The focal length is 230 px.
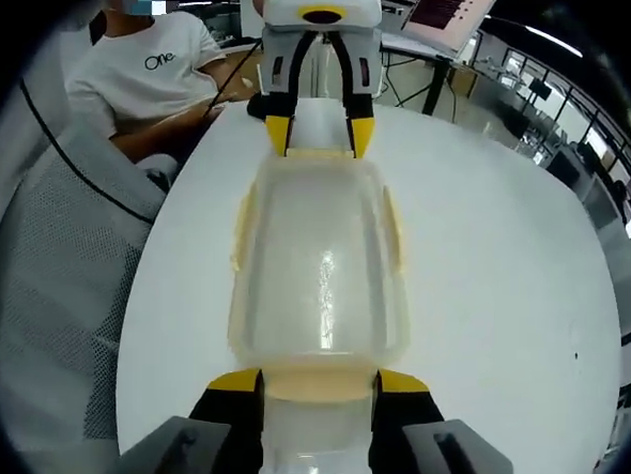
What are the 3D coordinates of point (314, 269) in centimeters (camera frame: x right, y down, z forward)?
(0.0, 2.3, 16.3)

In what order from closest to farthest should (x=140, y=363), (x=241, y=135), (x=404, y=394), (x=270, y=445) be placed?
1. (x=404, y=394)
2. (x=270, y=445)
3. (x=140, y=363)
4. (x=241, y=135)

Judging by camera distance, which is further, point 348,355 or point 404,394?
point 348,355

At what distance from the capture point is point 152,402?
0.367 feet

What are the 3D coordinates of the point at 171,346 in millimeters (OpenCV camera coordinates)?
(-120, 87, 143)

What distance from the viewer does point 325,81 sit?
1496 millimetres

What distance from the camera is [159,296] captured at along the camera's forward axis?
6.52 inches

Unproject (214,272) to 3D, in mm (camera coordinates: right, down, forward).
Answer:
(-89, 30, 183)

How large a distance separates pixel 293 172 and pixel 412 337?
0.187 meters

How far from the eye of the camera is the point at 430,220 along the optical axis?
22.6cm

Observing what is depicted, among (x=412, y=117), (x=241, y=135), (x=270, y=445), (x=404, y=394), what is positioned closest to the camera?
(x=404, y=394)

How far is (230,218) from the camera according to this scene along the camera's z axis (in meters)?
0.215

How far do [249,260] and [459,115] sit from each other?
3.657 metres

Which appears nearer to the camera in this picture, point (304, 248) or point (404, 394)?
point (404, 394)

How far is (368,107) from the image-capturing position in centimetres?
17.1

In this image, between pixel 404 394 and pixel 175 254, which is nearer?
pixel 404 394

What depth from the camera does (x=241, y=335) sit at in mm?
154

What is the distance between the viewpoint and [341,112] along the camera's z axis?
355 mm

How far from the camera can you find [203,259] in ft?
0.619

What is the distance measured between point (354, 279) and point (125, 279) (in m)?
0.247

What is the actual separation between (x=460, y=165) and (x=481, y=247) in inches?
6.33

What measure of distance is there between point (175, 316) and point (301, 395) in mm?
127

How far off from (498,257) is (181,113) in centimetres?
67.0
